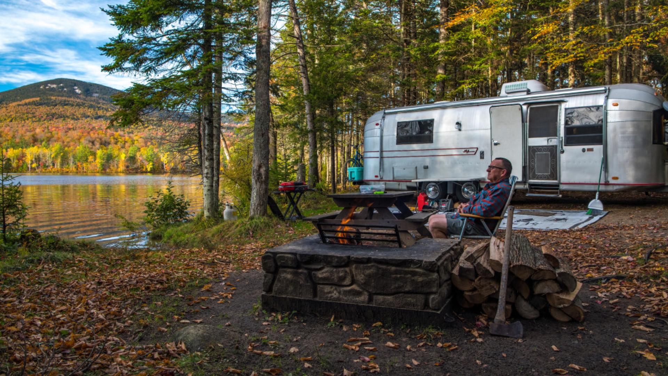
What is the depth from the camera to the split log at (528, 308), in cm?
364.6
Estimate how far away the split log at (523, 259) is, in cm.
353.3
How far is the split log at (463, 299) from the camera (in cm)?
387.5
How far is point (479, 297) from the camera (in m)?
3.75
